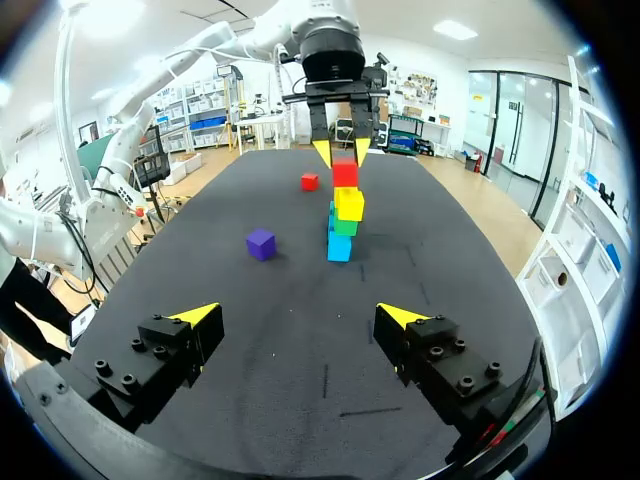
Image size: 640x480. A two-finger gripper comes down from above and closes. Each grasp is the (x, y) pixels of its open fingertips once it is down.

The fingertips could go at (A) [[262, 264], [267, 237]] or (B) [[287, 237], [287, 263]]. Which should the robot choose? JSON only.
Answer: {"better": "A", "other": "misses"}

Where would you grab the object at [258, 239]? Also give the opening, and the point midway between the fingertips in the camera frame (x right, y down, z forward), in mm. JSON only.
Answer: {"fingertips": [[238, 261], [285, 239]], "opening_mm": 82, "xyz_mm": [-63, 25, 302]}

